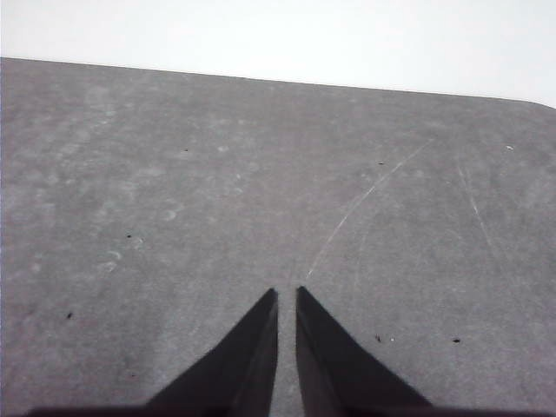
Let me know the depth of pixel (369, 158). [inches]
The camera is 18.7in from pixel (369, 158).

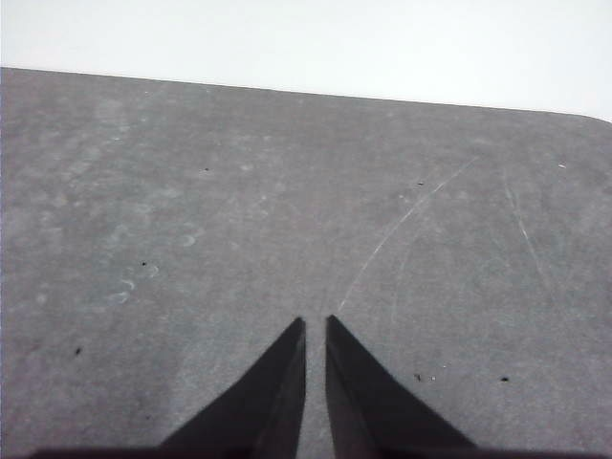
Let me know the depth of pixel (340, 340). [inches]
The camera is 4.1in from pixel (340, 340).

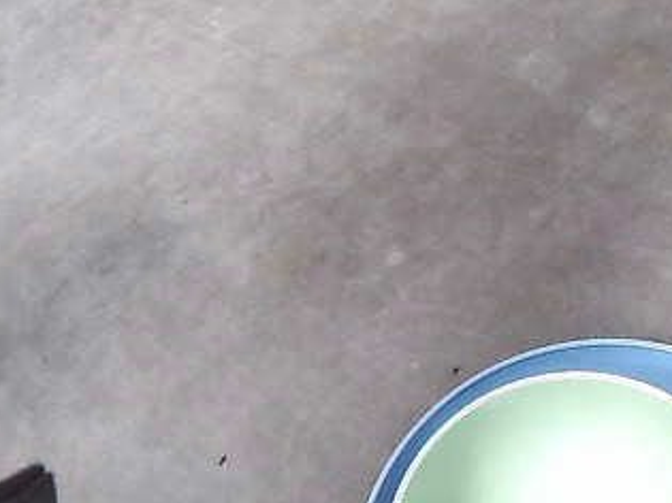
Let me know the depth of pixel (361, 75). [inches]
The camera is 23.9in from pixel (361, 75).

